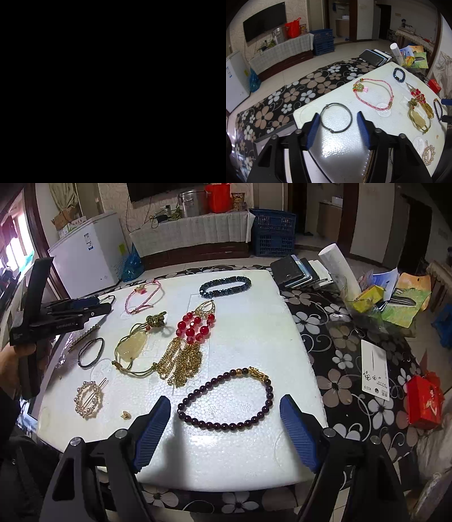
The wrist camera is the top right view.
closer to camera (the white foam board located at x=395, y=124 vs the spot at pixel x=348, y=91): white foam board located at x=395, y=124
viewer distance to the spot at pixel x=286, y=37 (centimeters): 102.6
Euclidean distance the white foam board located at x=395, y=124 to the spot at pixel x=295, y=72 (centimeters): 135.5
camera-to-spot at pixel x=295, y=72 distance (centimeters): 118.4
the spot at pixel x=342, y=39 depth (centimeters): 248.8
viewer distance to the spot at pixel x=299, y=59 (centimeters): 135.2
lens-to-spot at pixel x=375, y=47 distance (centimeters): 204.0
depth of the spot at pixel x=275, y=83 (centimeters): 103.5
